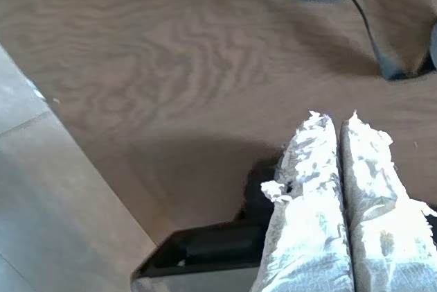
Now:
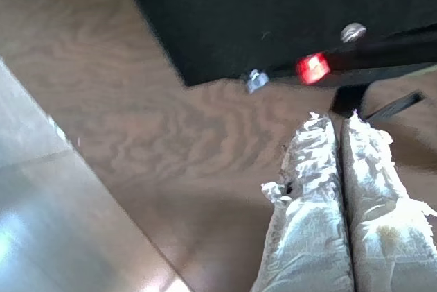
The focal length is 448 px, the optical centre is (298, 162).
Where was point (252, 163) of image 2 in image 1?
[215, 94]
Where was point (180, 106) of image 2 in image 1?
[151, 47]
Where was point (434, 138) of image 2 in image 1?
[361, 43]
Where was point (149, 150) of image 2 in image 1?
[122, 99]
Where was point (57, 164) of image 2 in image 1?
[32, 130]
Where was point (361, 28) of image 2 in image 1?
out of view
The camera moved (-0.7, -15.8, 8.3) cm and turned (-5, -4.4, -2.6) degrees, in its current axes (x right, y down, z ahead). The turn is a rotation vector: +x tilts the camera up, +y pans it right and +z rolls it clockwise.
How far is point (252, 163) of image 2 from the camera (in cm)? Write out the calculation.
Same point in image 1: (215, 94)
Lens distortion: small
With the camera's turn undone = (215, 94) rotated by (5, 4.4, 2.6) degrees = (253, 51)
Parallax in y = 51 - 163 = -112 px
Pixels from centre = 51 - 162 = -111 px
Depth = (focal length * move down - pixels from centre * move ahead) / parallax = (448 * (-15.8) - (-111) * 8.3) / (-112) = (-7078.4 - (-921.3)) / (-112) = -6157.1 / (-112) = 55.0 cm
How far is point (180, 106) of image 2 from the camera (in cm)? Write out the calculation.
Same point in image 1: (151, 47)
Lens distortion: small
With the camera's turn undone = (151, 47) rotated by (5, 4.4, 2.6) degrees = (191, 1)
Parallax in y = 1 - 106 = -105 px
Pixels from centre = 1 - 162 = -161 px
Depth = (focal length * move down - pixels from centre * move ahead) / parallax = (448 * (-15.8) - (-161) * 8.3) / (-105) = (-7078.4 - (-1336.3)) / (-105) = -5742.1 / (-105) = 54.7 cm
